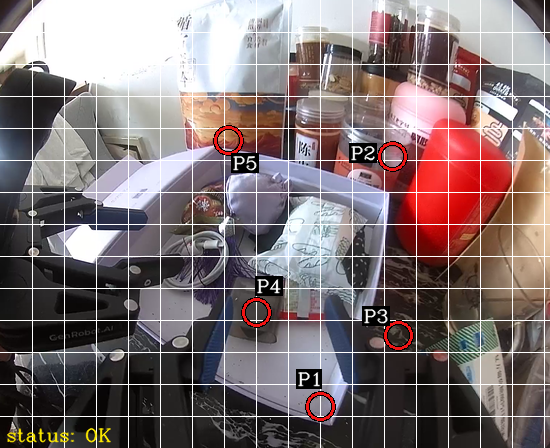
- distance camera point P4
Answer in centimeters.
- about 16.3 cm
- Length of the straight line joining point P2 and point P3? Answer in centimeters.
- about 18.3 cm
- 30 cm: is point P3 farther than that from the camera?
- no
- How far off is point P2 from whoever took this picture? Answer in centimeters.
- about 20.9 cm
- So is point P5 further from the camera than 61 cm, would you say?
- no
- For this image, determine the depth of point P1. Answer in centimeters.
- about 13.0 cm
